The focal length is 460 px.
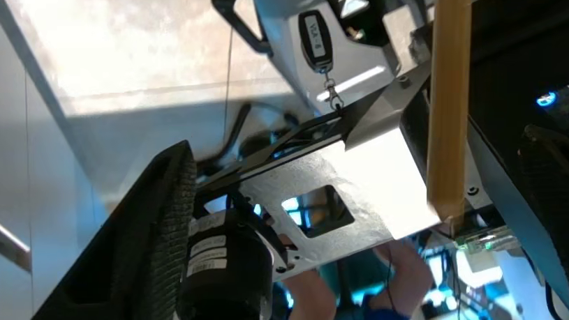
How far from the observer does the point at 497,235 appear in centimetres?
47.3

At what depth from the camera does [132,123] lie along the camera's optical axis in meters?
1.21

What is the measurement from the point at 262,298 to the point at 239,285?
0.03 metres

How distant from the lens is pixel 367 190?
0.43m

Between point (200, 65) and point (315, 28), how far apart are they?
642mm

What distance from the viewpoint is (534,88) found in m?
0.33

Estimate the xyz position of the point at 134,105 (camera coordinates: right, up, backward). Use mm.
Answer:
(-360, 131, -1136)

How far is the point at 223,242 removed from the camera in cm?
43.0

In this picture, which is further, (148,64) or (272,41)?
(148,64)

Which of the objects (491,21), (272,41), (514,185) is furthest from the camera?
(272,41)

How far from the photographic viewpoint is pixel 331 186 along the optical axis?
0.44 meters

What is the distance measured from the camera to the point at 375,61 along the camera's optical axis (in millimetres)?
752

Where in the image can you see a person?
(311,312)

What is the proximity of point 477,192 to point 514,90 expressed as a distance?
0.13 m

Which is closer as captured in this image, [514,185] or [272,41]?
[514,185]

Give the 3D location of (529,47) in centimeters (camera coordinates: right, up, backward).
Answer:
(20.1, 9.2, -35.5)

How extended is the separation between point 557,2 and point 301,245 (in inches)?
13.03

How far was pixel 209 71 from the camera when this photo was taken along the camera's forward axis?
108.6 centimetres
